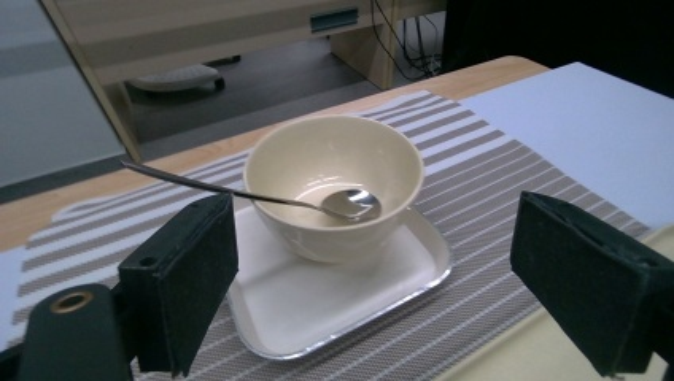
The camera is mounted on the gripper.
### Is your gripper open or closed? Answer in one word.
Open

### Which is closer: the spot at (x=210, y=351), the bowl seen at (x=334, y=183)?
spot at (x=210, y=351)

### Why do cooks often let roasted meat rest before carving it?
Resting helps the meat keep more of its juices when it is cut.

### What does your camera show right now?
A cream bowl with a metal spoon in it sits on a small white tray on a striped placemat, with dark gripper fingers on either side of the view.

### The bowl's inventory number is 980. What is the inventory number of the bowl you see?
The bowl's inventory number is 980.

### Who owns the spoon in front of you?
I can't tell from the photo.

